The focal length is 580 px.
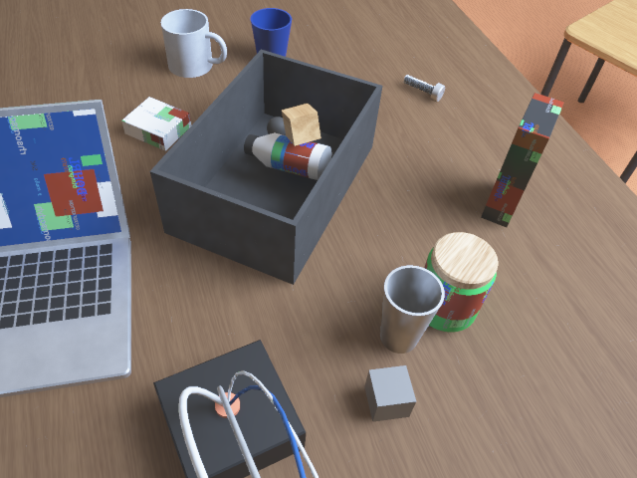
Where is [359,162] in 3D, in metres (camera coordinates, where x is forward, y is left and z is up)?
(0.887, -0.063, 0.117)

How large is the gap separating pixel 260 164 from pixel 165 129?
0.520ft

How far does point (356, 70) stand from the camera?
1069mm

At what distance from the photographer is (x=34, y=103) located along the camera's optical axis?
3.160 ft

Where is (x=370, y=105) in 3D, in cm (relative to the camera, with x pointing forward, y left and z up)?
(81.5, -7.3, 18.9)

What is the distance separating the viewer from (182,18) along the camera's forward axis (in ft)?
3.350

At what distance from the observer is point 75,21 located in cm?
112.5

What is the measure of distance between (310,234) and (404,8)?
27.48 inches

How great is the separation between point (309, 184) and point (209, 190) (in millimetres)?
215

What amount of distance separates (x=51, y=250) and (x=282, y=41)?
0.537 meters

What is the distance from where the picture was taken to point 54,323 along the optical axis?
0.690 m

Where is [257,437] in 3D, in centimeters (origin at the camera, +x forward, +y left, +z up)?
(57.9, 6.2, -19.9)

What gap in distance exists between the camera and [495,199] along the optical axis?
81.7 cm

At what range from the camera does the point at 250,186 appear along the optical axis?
2.834 feet

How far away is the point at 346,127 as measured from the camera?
922 mm

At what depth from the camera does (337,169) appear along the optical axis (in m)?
0.766
